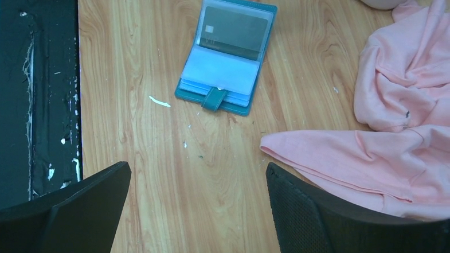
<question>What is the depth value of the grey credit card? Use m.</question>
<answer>approximately 0.335 m</answer>
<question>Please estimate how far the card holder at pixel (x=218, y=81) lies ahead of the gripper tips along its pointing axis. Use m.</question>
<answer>approximately 0.183 m</answer>
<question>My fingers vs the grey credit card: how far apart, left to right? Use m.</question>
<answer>0.044 m right</answer>
